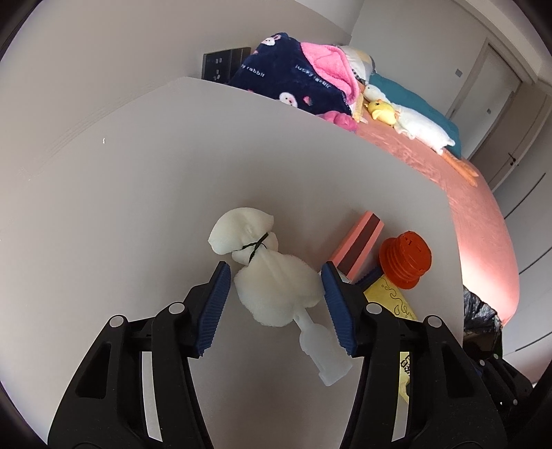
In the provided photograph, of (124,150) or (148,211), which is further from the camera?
(124,150)

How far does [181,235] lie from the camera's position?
132 mm

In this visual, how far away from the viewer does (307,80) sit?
0.36 metres

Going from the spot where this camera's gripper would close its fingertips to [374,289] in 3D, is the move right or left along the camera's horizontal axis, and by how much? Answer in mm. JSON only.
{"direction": "right", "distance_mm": 68}

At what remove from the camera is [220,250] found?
12.1 centimetres

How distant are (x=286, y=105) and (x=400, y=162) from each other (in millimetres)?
186

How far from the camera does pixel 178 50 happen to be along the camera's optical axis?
0.24m

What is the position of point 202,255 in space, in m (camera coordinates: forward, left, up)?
(0.128, 0.047, -0.022)

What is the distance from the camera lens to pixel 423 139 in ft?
3.72

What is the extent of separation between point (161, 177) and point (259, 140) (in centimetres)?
10.6

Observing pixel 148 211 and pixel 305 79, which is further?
pixel 305 79

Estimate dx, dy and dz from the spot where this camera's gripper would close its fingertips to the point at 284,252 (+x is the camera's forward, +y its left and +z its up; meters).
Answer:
(0.012, -0.005, 0.013)

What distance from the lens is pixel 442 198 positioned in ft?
0.82

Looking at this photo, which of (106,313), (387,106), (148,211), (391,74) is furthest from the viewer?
(391,74)

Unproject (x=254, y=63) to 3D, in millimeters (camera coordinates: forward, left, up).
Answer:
(360, 47, 332)

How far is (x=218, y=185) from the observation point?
0.16m

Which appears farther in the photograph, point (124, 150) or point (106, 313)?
point (124, 150)

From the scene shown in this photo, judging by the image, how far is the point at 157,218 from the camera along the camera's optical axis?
134 millimetres

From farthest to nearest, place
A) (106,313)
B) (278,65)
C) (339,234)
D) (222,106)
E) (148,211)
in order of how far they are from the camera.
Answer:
1. (278,65)
2. (222,106)
3. (339,234)
4. (148,211)
5. (106,313)

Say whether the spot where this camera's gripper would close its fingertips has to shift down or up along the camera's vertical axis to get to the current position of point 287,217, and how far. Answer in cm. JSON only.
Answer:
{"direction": "up", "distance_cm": 3.7}

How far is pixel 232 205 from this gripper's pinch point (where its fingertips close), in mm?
62

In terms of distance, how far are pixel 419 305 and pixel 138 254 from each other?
0.711 ft

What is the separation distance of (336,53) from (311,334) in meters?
0.51

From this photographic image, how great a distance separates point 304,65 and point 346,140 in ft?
0.77

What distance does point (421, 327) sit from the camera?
0.06 m

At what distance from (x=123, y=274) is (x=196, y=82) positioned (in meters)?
0.32

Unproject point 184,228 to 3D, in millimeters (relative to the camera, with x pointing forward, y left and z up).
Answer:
(136, 63, -5)
